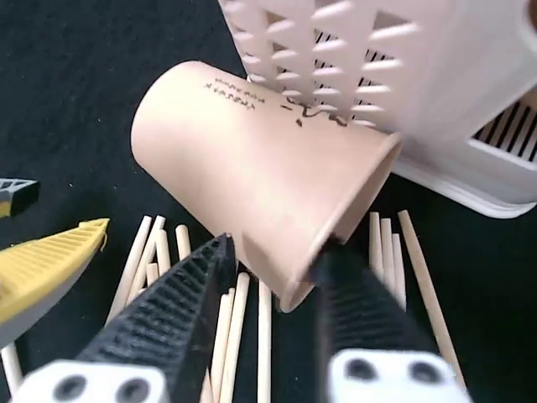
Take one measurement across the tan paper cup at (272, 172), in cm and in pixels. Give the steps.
Real size ~ 10.5 cm
Edge pixels: (153, 85), (352, 231)
Size in pixels = sqrt((352 - 153)**2 + (231 - 85)**2) = 247 px
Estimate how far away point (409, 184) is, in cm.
17.6
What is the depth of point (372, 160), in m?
0.116
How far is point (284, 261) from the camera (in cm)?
11.8
